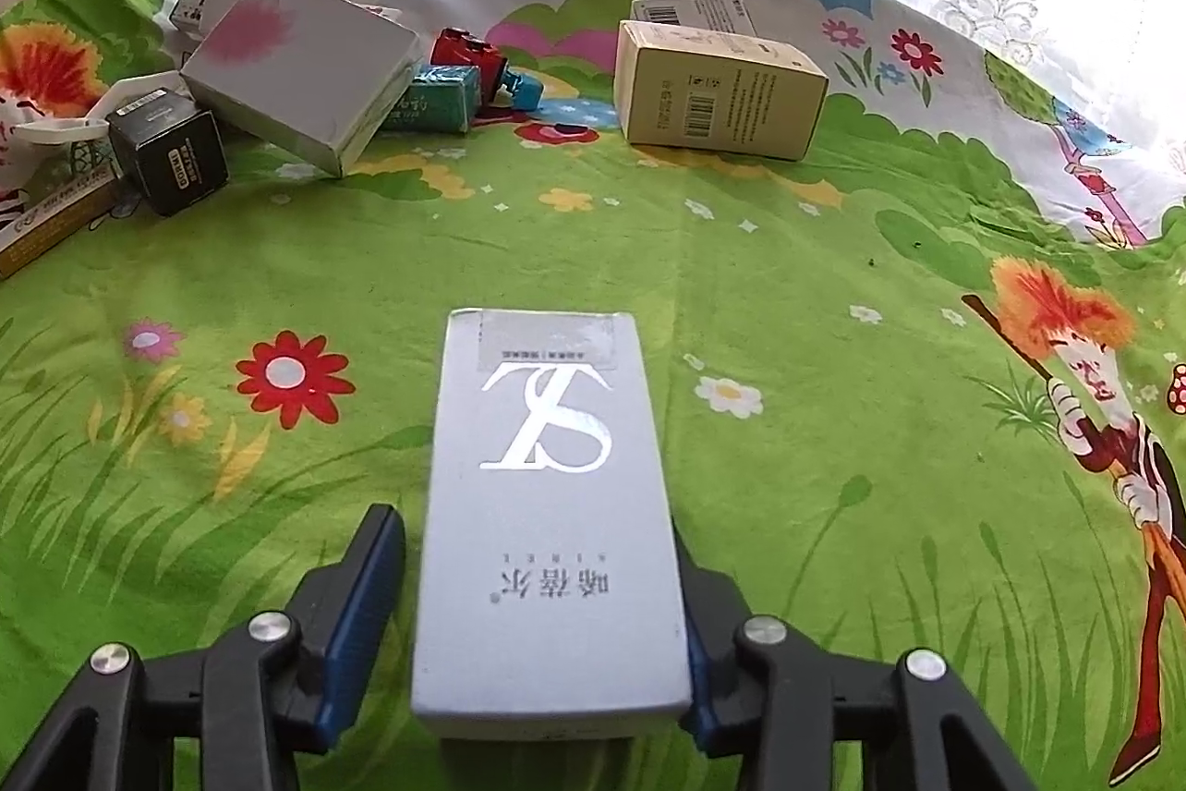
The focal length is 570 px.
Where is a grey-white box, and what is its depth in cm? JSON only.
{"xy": [550, 629], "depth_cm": 8.0}
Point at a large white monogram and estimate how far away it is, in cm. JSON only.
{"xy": [524, 454], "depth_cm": 10.2}
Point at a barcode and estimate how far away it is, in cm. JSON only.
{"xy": [698, 108], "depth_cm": 23.7}
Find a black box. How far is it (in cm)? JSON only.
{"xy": [165, 137], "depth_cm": 19.4}
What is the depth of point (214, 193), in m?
0.23
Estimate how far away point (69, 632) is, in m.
0.10
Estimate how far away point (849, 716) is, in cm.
6.2
